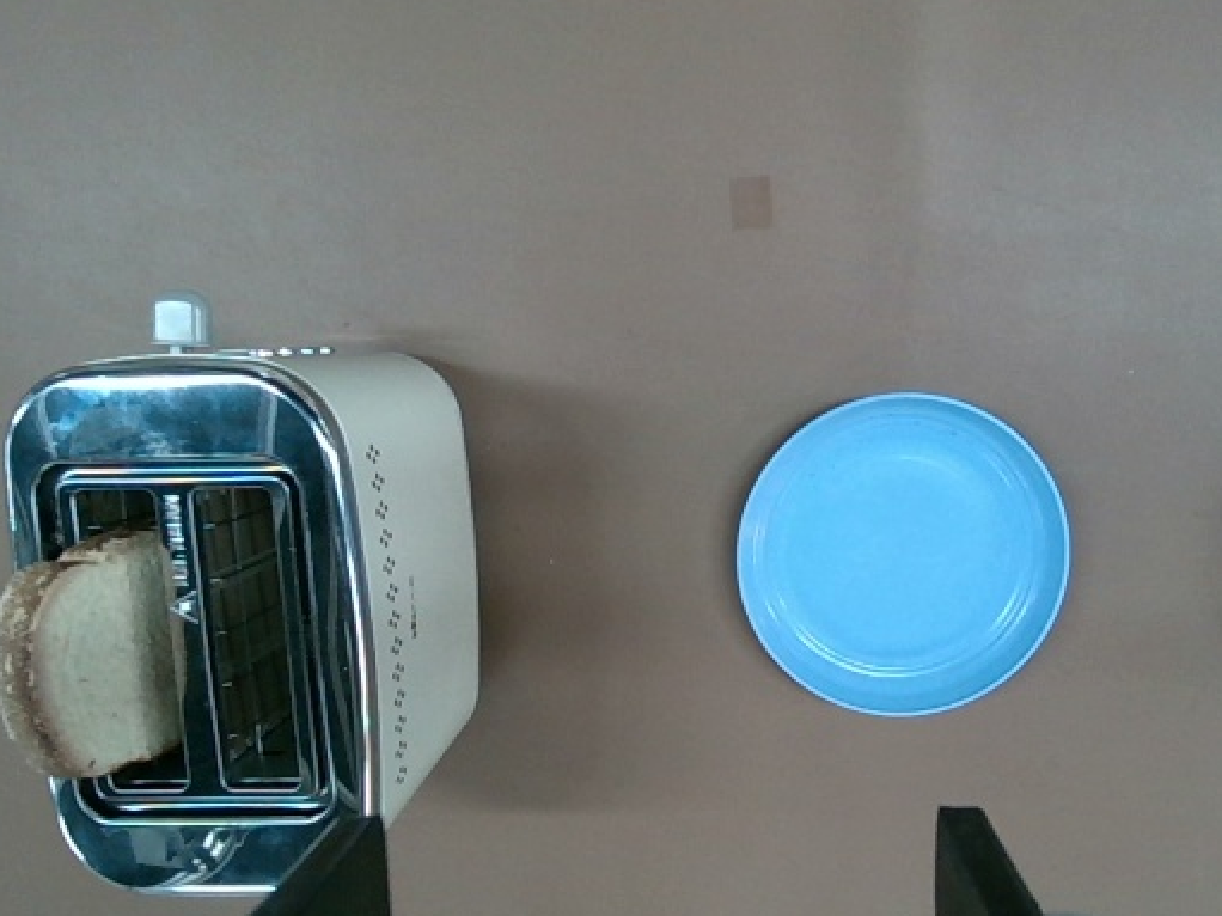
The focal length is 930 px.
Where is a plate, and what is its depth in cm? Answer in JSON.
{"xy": [902, 548], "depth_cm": 56.8}
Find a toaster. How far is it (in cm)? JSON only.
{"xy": [297, 477], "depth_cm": 39.2}
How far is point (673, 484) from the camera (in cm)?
57.2
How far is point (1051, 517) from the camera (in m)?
0.551
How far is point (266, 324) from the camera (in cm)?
56.3
